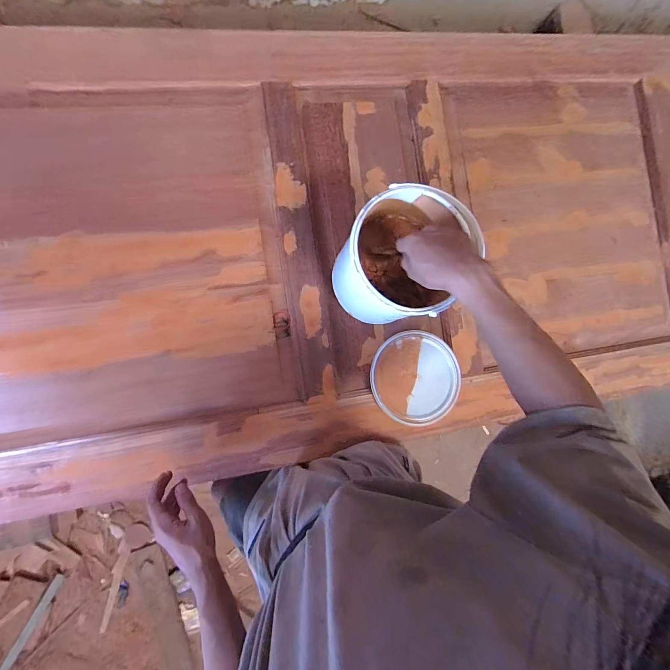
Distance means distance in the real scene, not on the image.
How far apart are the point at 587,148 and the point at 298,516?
939mm

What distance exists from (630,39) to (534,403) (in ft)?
3.386

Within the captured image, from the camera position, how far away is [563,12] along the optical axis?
2.984ft

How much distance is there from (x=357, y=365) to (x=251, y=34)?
0.682m

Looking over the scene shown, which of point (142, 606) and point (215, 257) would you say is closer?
point (215, 257)

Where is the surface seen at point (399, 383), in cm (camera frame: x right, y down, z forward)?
(12.5, 9.4, 63.5)

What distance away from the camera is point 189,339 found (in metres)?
0.581

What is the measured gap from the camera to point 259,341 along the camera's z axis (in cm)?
60.3

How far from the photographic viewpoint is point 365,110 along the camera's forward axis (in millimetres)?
667

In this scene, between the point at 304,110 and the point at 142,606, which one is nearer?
the point at 304,110

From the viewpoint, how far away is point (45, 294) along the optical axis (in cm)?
55.5

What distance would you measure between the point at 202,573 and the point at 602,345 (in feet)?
2.907

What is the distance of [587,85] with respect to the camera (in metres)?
0.722

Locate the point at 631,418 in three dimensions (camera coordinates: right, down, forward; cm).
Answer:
(159.8, 45.0, 177.0)

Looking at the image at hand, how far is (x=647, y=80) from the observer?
2.546 feet

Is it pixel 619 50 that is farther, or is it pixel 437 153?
pixel 619 50

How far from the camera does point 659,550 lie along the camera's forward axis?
8.68 inches

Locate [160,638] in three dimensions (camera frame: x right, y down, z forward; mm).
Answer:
(-735, 1278, 1382)

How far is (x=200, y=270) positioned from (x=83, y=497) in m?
0.416

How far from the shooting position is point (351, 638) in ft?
0.806

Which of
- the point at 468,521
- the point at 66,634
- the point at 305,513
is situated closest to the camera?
the point at 468,521

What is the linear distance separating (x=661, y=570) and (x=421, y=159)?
0.693 metres

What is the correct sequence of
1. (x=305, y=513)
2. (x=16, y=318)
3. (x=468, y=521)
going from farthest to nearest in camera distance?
(x=16, y=318), (x=305, y=513), (x=468, y=521)
